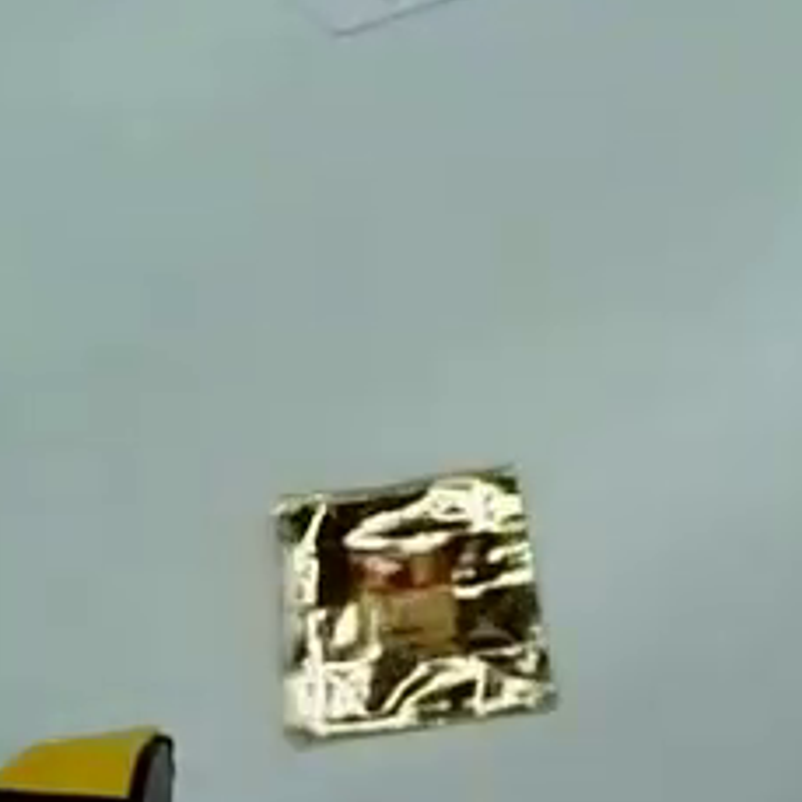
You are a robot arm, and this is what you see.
Operator: Find the true width of the gold foil square.
(A) 6.2 centimeters
(B) 3.9 centimeters
(C) 2.5 centimeters
(D) 1.6 centimeters
Robot: A
